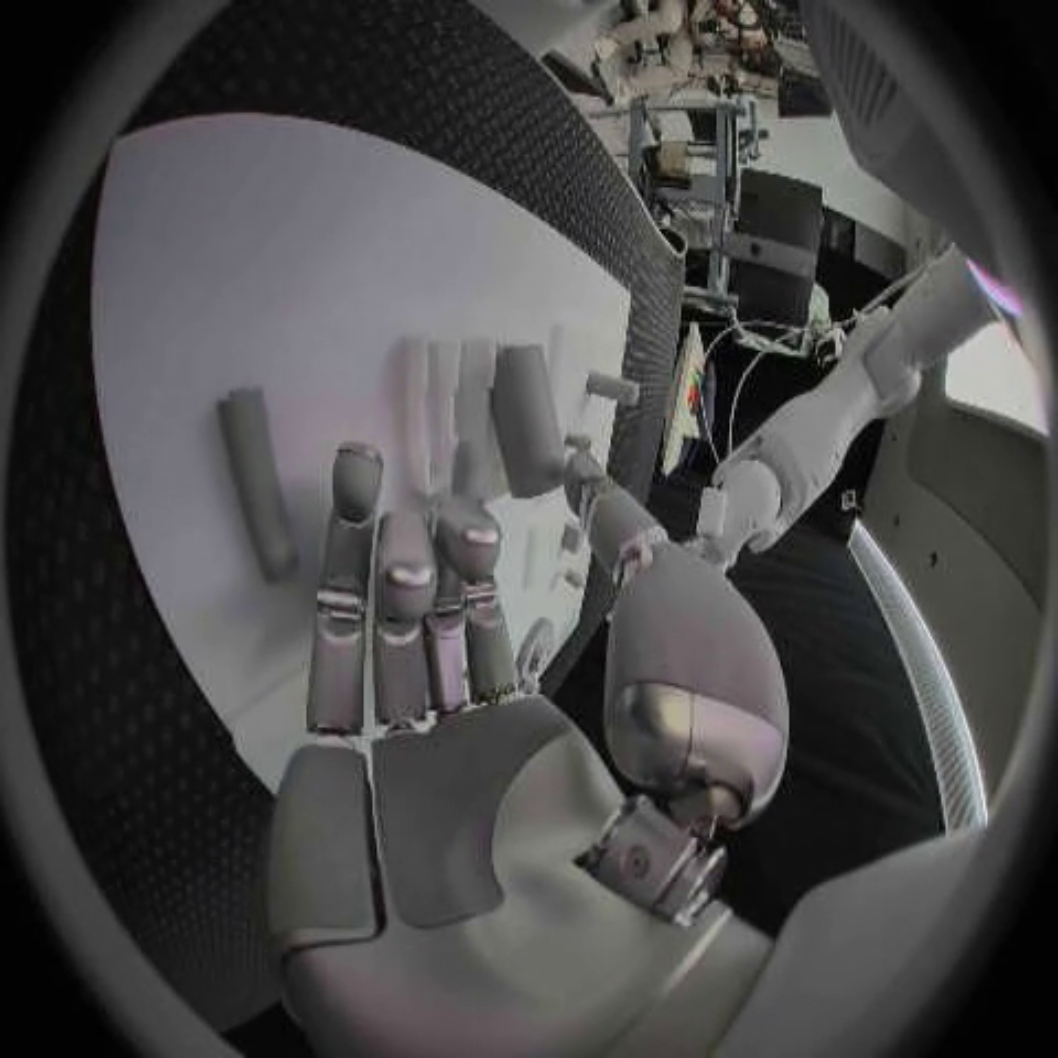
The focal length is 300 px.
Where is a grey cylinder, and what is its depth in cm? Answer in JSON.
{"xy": [523, 406], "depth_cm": 13.9}
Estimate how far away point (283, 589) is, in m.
0.092
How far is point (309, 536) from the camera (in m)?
0.097
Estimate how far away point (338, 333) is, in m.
0.084
